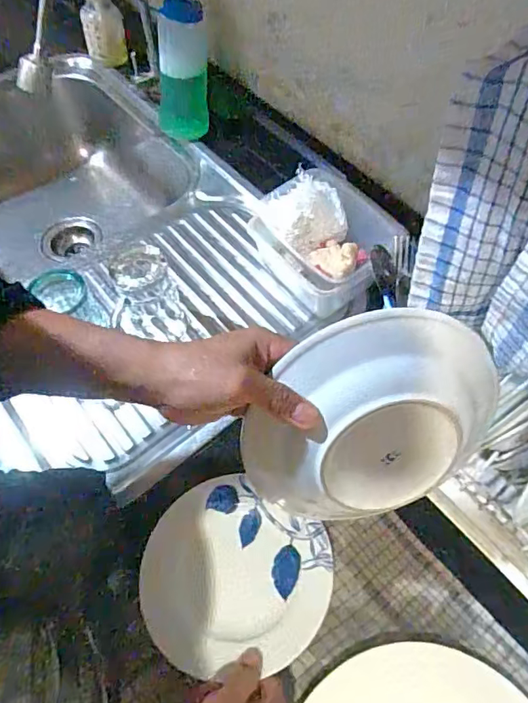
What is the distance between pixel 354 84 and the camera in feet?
2.113

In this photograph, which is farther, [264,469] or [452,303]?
[264,469]

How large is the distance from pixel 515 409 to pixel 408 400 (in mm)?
172

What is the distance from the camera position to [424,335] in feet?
1.178

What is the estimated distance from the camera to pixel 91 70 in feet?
3.321

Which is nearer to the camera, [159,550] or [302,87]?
[159,550]

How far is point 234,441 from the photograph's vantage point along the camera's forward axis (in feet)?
1.920

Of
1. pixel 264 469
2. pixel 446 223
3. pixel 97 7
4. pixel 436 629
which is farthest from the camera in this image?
pixel 97 7

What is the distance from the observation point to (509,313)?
1.039ft

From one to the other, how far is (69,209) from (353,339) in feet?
3.076

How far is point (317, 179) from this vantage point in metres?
0.672

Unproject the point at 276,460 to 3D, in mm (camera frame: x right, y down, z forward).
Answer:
(11, 88, 412)

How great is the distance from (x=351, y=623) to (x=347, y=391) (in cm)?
28.0

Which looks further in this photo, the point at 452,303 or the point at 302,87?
the point at 302,87

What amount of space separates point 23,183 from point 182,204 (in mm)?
572

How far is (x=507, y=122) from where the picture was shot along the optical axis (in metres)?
0.240

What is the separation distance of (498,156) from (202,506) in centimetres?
44.8

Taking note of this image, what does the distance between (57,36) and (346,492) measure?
1.133 m

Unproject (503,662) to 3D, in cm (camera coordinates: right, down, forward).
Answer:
(23.2, 29.8, 48.3)

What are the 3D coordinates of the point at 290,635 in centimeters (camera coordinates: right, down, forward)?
(2.6, 26.3, 47.6)

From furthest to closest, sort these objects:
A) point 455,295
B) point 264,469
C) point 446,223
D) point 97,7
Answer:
1. point 97,7
2. point 264,469
3. point 455,295
4. point 446,223

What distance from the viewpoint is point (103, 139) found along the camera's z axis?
1075 millimetres

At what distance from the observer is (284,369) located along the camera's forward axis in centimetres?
36.7
